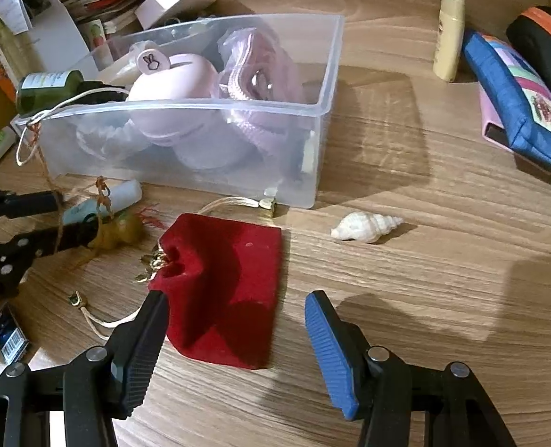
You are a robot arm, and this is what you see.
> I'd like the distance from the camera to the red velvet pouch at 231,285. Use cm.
14.4 cm
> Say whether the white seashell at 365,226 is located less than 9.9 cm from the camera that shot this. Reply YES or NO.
NO
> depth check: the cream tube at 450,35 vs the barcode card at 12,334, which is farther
the cream tube
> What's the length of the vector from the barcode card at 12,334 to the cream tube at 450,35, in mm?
456 mm
